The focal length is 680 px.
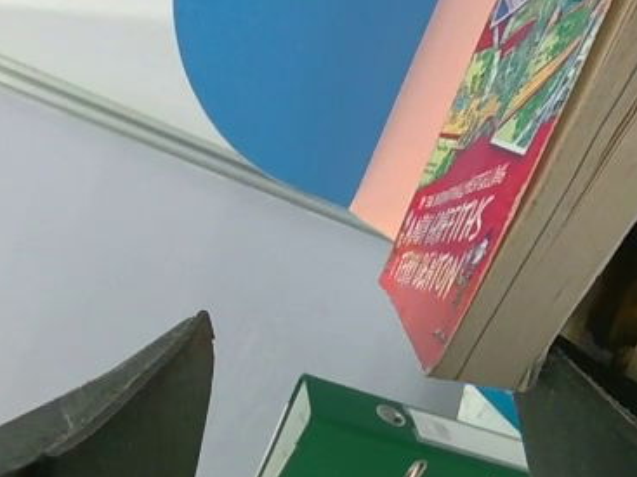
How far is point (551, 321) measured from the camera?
12.1 cm

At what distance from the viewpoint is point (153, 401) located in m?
0.108

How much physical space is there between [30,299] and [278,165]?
0.592 meters

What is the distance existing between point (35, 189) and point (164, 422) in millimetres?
830

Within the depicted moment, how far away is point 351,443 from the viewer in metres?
0.601

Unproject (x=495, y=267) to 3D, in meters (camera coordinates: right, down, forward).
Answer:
(0.031, 0.005, 0.117)

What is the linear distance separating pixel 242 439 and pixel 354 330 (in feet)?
0.708

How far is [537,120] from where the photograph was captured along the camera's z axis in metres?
0.118

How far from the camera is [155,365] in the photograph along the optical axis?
0.374 feet

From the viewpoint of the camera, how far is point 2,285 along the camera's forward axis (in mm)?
847

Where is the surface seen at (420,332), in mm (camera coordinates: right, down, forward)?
(22, 20, 143)

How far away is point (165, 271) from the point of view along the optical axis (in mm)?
908

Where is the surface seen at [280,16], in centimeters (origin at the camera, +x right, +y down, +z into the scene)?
(-1.9, -11.6, 35.4)

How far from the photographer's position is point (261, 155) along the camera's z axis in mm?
372

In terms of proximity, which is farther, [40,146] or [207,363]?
[40,146]

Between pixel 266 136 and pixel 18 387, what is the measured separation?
61.9 cm

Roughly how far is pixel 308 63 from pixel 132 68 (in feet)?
1.619

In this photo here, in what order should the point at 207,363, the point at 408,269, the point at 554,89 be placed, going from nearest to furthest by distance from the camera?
the point at 554,89 < the point at 207,363 < the point at 408,269

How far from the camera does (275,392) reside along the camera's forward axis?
92.9cm

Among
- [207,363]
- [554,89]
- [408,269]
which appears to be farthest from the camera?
[408,269]

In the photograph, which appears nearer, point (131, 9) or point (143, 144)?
point (131, 9)

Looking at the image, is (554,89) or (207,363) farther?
(207,363)

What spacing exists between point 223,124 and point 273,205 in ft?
1.969
